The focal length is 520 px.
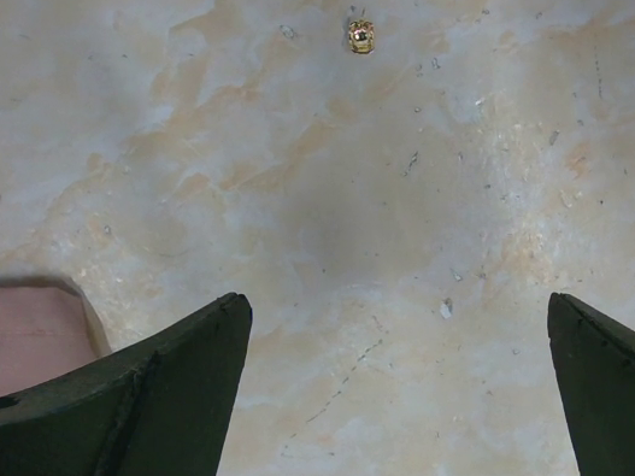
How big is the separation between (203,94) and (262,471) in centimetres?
16.1

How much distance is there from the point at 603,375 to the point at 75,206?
0.627 ft

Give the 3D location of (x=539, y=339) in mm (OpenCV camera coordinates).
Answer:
(100, 46, 223)

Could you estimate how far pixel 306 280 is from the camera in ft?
0.715

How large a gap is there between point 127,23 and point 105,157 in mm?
49

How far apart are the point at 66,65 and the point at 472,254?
171 millimetres

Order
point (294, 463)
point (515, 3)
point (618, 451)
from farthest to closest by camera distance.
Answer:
point (294, 463) → point (515, 3) → point (618, 451)

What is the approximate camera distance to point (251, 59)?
0.662 feet

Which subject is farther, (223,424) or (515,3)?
(515,3)

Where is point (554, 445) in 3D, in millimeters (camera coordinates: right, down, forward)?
(113, 99, 234)

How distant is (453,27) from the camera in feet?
0.652

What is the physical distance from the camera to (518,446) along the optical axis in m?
0.233

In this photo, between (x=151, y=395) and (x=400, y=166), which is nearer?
(x=151, y=395)

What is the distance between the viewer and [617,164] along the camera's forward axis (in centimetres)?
20.8

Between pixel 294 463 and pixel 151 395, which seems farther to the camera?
pixel 294 463

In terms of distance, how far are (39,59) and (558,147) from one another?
20.1 cm

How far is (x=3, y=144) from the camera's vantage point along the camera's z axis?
0.208 metres

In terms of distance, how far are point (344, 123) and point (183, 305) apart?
97 mm

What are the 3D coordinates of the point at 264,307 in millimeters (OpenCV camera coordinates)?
(-21, 29, 220)

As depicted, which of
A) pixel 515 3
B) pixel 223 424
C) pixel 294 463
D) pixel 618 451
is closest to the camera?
pixel 618 451

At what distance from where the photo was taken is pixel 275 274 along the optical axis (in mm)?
217

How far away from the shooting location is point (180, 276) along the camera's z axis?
21.7 cm

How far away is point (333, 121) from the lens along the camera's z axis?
206mm
